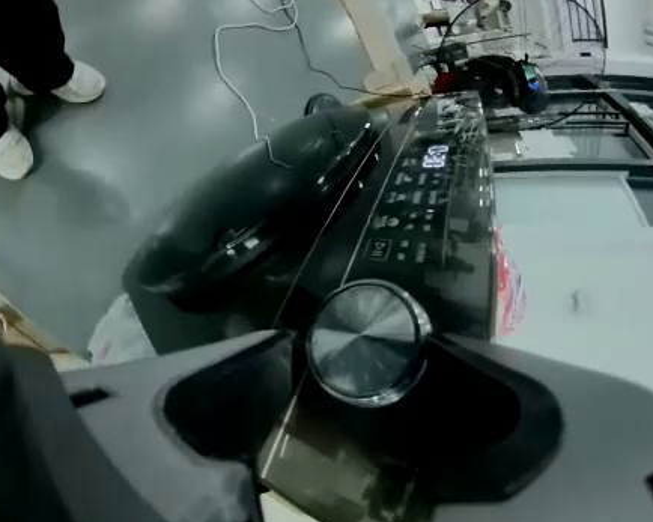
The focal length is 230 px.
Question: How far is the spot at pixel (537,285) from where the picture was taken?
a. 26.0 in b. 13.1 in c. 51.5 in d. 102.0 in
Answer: a

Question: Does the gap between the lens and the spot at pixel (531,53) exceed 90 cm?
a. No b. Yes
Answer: b

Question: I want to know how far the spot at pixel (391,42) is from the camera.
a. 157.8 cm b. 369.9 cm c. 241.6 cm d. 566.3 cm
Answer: a

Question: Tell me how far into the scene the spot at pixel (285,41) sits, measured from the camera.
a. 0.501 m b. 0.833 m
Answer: b

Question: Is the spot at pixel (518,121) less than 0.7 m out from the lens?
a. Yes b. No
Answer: b

